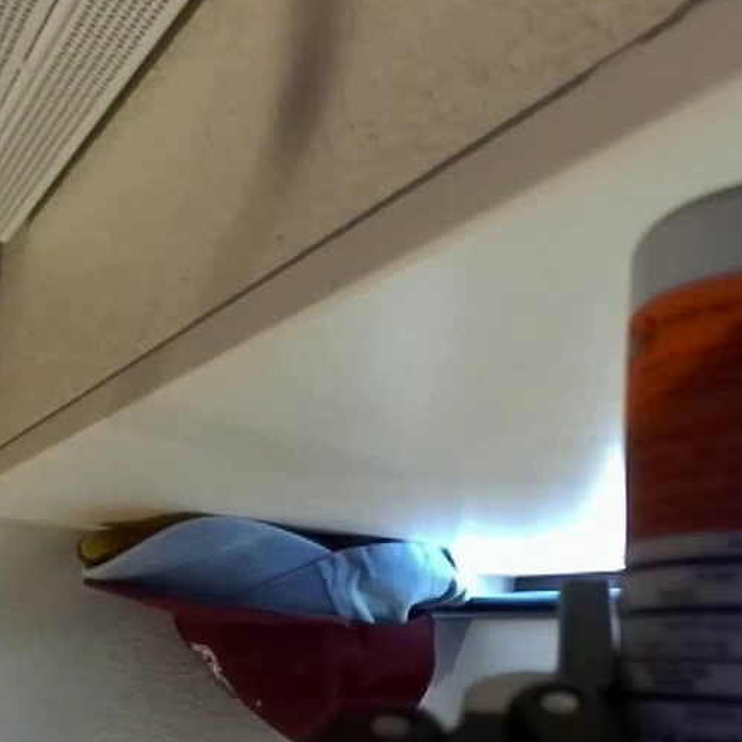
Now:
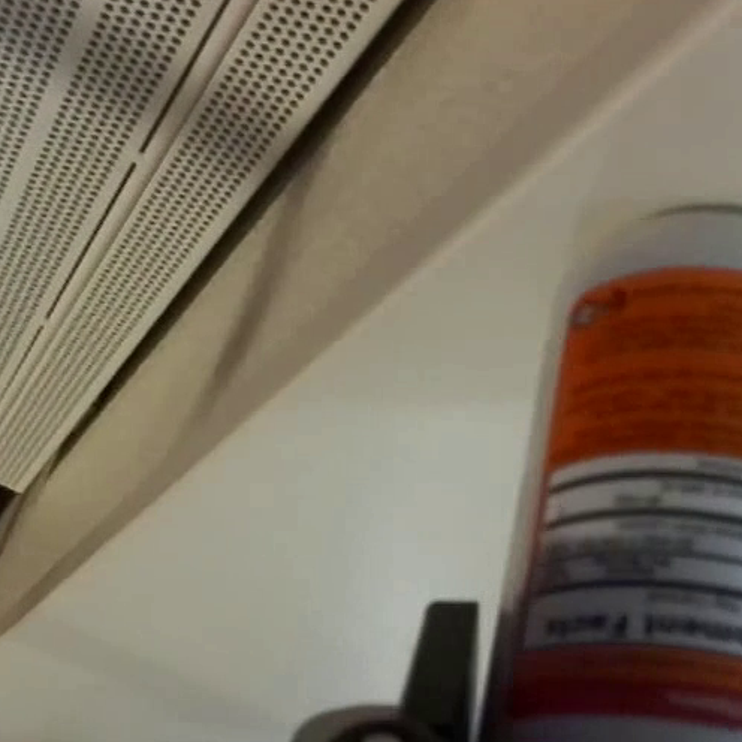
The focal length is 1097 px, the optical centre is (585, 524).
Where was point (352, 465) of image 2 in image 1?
[552, 274]
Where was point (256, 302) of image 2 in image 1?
[314, 47]
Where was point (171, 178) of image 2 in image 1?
out of view
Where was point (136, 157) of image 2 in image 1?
out of view
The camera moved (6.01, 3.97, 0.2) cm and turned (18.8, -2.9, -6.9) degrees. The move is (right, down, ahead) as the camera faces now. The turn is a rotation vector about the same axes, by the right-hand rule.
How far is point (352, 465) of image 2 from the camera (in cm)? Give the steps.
Same point in image 1: (552, 274)
Lens distortion: small
Corrected for the turn = (552, 274) rotated by (-18.8, 2.9, 6.9) degrees = (616, 639)
Shift in x = 616 - 352 = 264 px
Pixels from centre = 616 - 585 = 31 px
Depth = (focal length × move right - pixels from centre × move ahead) / shift = (1097 × 6.01 - 31 × 0.2) / 264 = (6592.97 - 6.2) / 264 = 6586.77 / 264 = 24.9 cm
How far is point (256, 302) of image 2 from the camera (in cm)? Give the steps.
Same point in image 1: (314, 47)
Lens distortion: small
Corrected for the turn = (314, 47) rotated by (-18.8, 2.9, 6.9) degrees = (425, 413)
Shift in x = 425 - 256 = 169 px
Pixels from centre = 425 - 585 = -160 px
Depth = (focal length × move right - pixels from centre × move ahead) / shift = (1097 × 6.01 - (-160) × 0.2) / 169 = (6592.97 - (-32)) / 169 = 6624.97 / 169 = 39.2 cm
